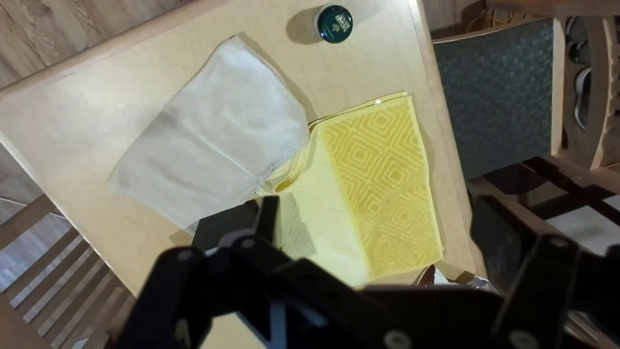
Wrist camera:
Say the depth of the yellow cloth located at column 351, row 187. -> 69.4 cm from the camera.
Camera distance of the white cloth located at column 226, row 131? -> 62.7 cm, roughly.
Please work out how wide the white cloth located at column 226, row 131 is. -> About 21.5 cm.
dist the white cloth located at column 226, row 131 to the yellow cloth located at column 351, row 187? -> Somewhere around 25.8 cm.
